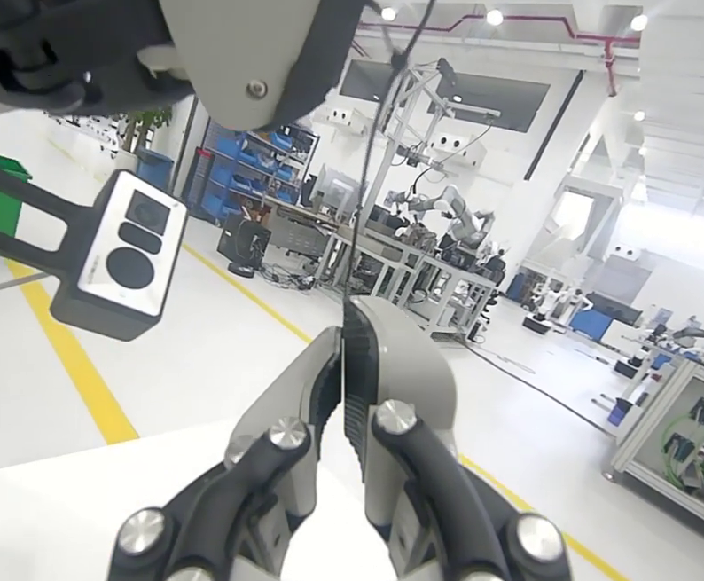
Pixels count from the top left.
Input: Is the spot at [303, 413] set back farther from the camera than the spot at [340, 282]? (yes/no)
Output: No
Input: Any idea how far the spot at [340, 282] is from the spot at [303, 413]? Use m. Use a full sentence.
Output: From the spot at [340, 282] to the spot at [303, 413] it is 4.43 metres.
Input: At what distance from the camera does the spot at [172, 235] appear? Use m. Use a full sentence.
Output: The picture puts the spot at [172, 235] at a depth of 0.18 metres.
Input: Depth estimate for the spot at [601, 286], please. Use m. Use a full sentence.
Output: The spot at [601, 286] lies at roughly 6.41 metres from the camera.
